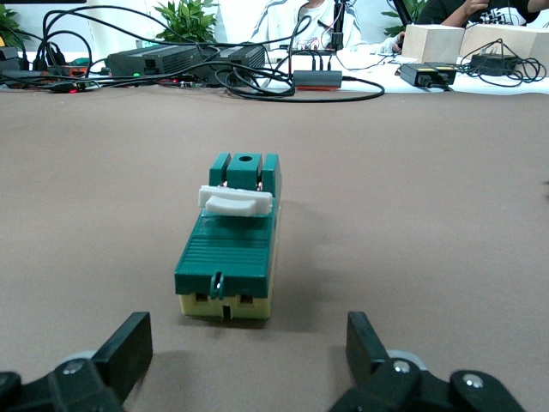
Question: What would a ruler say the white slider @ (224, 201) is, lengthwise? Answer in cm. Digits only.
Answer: 3.8

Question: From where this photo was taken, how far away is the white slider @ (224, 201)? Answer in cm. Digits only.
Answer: 17.1

